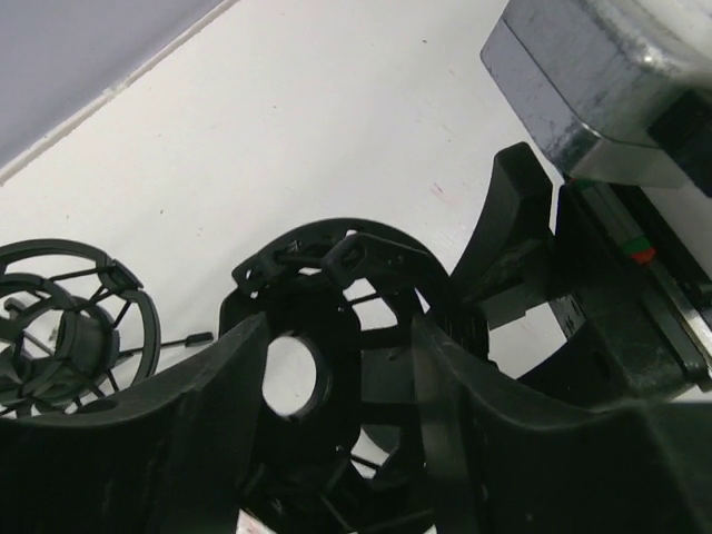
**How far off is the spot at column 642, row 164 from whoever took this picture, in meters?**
Close to 0.078 meters.

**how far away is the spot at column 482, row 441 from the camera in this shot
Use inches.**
About 2.6 inches.

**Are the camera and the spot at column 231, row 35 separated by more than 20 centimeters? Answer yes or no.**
yes

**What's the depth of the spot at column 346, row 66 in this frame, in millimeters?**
The camera is 454 millimeters from the spot at column 346, row 66.

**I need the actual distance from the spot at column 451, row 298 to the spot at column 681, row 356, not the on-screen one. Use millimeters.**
I'd say 76 millimeters.

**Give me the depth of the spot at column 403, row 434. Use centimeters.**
I'd say 15.4 centimeters.

